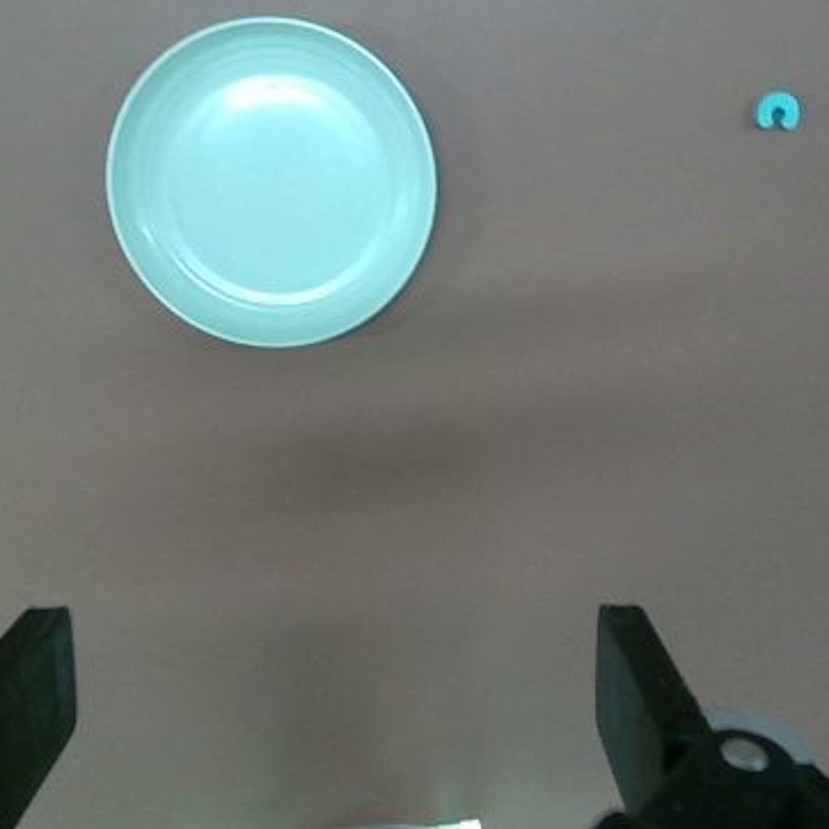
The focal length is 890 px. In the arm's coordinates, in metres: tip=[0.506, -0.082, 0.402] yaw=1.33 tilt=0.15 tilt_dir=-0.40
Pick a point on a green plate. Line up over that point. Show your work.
Green plate: pixel (273, 182)
Where the gripper would land: (392, 242)
Error right in the image ≈ -0.073 m
Error up in the image ≈ 0.037 m
Image right, in the arm's axes = (cos(yaw), sin(yaw)) = (cos(1.33), sin(1.33)) = (0.238, 0.971)
Image up, in the arm's axes = (-sin(yaw), cos(yaw)) = (-0.971, 0.238)
Move = error right × image right + error up × image up = -0.073 × (0.238, 0.971) + 0.037 × (-0.971, 0.238) = (-0.053, -0.062) m
New position = tip + move = (0.506, -0.082) + (-0.053, -0.062) = (0.453, -0.144) m
Length of the move = √((-0.053)² + (-0.062)²) = 0.082 m
Lined up before moving (within 0.02 m)? 0.082 ≥ 0.02, so no
